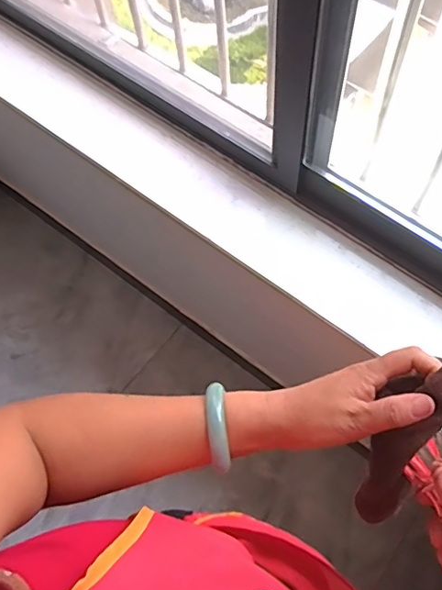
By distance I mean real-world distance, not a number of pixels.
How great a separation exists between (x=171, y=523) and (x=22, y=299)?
1.43 metres

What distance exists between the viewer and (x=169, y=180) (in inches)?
37.70

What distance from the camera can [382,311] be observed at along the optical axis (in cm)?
84.3

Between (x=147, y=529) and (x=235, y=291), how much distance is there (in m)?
1.13

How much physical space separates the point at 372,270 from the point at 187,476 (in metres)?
0.76

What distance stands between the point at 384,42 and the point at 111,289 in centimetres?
110.9

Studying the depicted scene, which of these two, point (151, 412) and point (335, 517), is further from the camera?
point (335, 517)

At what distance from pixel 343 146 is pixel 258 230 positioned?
224 millimetres

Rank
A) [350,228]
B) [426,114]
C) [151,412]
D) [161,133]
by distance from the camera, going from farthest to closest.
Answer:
[161,133]
[350,228]
[426,114]
[151,412]

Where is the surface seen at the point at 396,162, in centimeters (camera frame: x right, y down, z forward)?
(31.3, -23.3, 89.5)

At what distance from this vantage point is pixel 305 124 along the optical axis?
2.488 feet

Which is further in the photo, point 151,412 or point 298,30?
point 298,30

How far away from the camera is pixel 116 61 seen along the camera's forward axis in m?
1.09

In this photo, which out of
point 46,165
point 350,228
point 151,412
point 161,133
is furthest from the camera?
point 46,165

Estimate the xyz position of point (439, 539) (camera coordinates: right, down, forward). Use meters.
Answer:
(0.155, 0.172, 0.352)

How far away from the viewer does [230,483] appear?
1336 millimetres

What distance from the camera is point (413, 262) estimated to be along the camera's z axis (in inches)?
34.89

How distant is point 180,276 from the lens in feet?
5.12

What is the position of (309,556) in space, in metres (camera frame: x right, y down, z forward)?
(0.081, 0.233, 0.458)

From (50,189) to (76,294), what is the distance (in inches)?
20.22

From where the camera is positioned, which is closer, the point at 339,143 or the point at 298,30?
the point at 298,30

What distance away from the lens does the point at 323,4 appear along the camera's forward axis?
0.60 m

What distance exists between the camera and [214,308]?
1.48 m
